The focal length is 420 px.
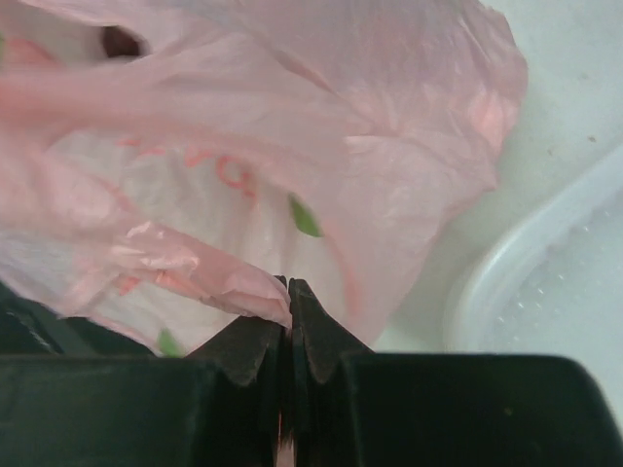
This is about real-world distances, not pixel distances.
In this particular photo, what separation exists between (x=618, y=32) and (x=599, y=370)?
0.809ft

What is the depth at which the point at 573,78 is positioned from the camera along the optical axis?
1.040 feet

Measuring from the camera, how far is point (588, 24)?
0.316m

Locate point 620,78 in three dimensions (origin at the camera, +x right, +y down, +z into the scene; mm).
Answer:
(226, -114, 314)

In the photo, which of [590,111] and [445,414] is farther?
[590,111]

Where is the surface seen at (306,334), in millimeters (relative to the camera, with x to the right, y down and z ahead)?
(-1, 22, 91)

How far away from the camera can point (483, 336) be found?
0.317m

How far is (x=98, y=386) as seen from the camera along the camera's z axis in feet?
0.103

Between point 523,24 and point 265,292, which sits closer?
point 265,292

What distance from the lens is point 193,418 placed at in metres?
0.030

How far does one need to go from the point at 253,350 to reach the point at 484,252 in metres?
0.278

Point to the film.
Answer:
[226,282]

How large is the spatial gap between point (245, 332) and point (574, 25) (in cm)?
35.4

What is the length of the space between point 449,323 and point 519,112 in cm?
16.7

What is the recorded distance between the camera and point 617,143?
0.314 m

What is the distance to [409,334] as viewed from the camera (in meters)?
0.326

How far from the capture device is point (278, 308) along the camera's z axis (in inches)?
4.27

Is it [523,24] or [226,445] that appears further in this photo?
[523,24]
